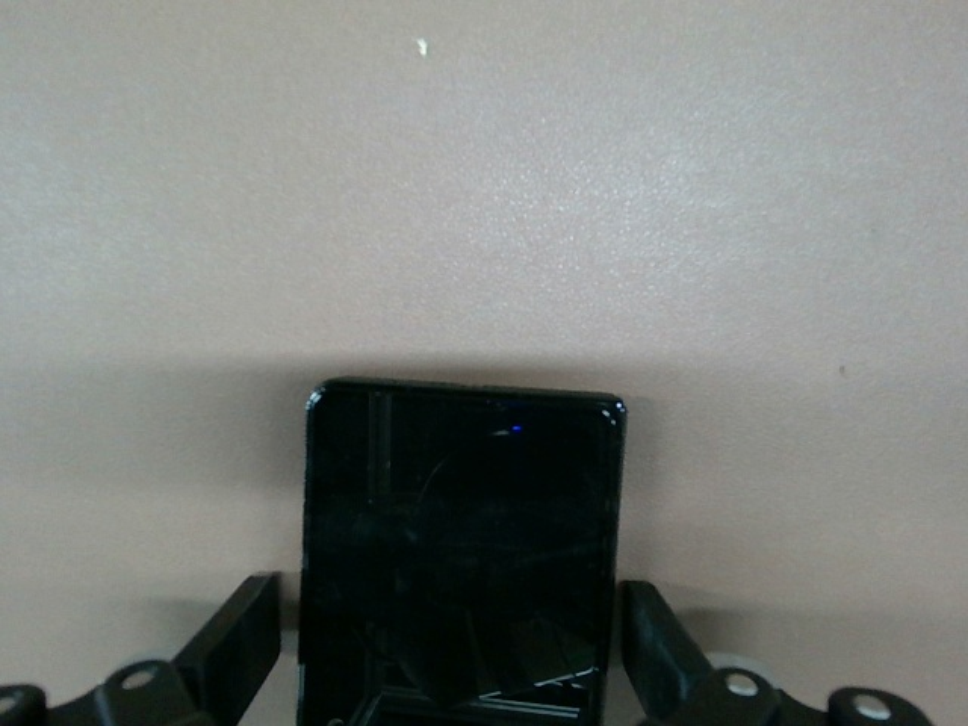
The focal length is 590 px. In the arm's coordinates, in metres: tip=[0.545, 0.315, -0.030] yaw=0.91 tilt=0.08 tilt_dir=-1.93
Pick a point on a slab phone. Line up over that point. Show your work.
Slab phone: at (462, 552)
Spot straight below the gripper: (451, 591)
Error right in the image ≈ 0.007 m
Error up in the image ≈ 0.025 m
Image right, in the arm's axes = (cos(yaw), sin(yaw)) = (cos(0.91), sin(0.91)) = (0.614, 0.790)
Image up, in the arm's axes = (-sin(yaw), cos(yaw)) = (-0.790, 0.614)
Move = error right × image right + error up × image up = 0.007 × (0.614, 0.790) + 0.025 × (-0.790, 0.614) = (-0.015, 0.021) m
Goal = tip + move = (0.545, 0.315) + (-0.015, 0.021) = (0.530, 0.336) m
Length of the move = √((-0.015)² + 0.021²) = 0.026 m
Already lined up (within 0.02 m)? 0.026 ≥ 0.02, so no
